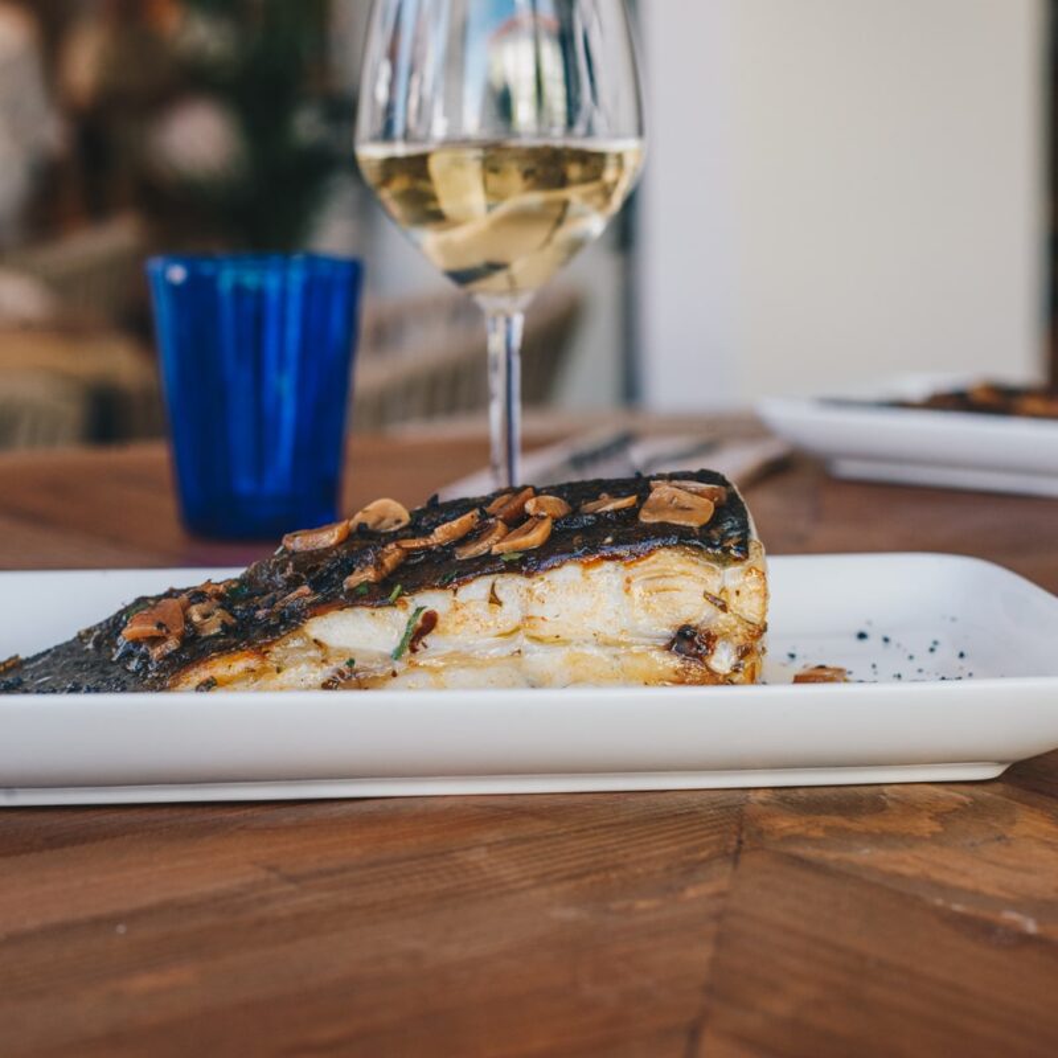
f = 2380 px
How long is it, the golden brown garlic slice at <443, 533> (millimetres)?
about 23 millimetres

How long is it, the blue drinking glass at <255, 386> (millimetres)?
about 103 millimetres

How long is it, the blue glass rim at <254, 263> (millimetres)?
about 79 millimetres

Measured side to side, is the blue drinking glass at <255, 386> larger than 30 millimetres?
yes

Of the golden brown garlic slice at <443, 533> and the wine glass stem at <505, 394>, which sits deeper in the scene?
the wine glass stem

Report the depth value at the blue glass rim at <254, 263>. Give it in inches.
about 33.9 inches

